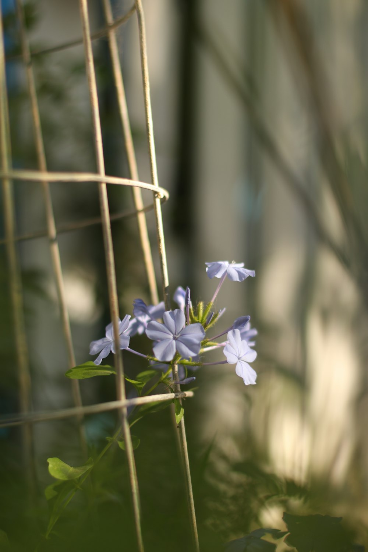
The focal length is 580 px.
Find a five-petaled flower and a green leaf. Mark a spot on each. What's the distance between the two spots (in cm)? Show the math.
Five-petaled flower: at (175, 336), depth ≈ 25.4 cm
Green leaf: at (58, 501), depth ≈ 25.1 cm
Difference in the image plane ≈ 8.8 cm
Depth difference = 25.4 - 25.1 = 0.3 cm
Distance = √(difference in the image plane² + depth difference²) = √(8.8² + 0.3²) = 8.8 cm
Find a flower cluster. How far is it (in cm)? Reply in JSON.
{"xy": [187, 330], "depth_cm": 25.2}
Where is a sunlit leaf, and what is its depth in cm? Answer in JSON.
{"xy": [89, 371], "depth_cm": 26.4}
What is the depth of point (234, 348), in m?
0.268
